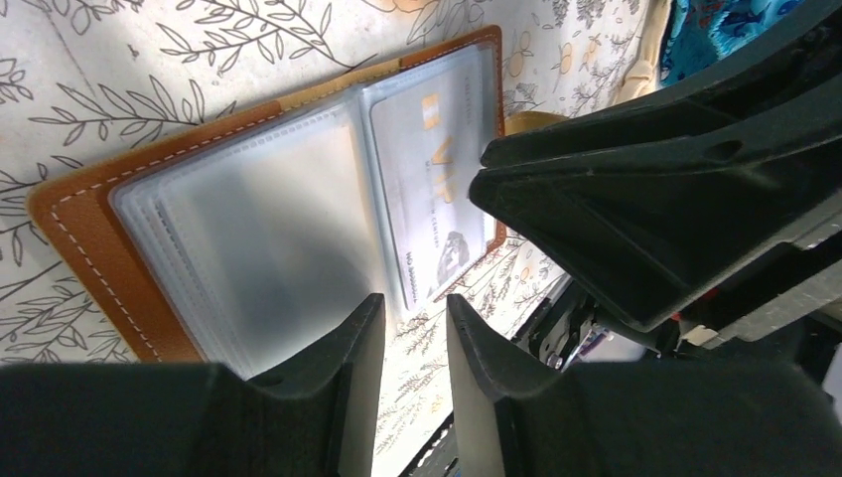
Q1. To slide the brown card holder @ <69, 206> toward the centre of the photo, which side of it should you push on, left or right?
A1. left

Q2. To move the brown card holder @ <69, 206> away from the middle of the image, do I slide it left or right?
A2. left

